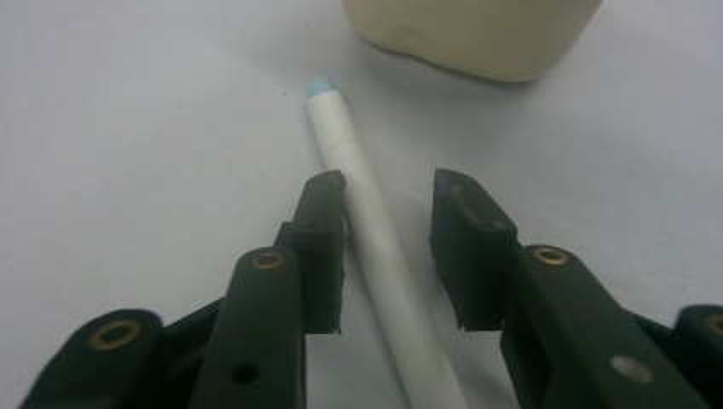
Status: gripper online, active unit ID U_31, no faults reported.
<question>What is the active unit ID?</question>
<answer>The active unit ID is U_31.</answer>
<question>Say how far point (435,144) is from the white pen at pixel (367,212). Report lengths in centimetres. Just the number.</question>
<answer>4.5</answer>
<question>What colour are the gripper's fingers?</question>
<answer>The gripper's fingers are black.</answer>
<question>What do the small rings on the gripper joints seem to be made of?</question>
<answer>They seem to be made of a brass-like metal.</answer>
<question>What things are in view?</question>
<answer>A white pen-like stick with a light-blue tip, part of a cream object, and a gripper.</answer>
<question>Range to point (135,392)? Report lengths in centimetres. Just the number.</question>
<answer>4.9</answer>
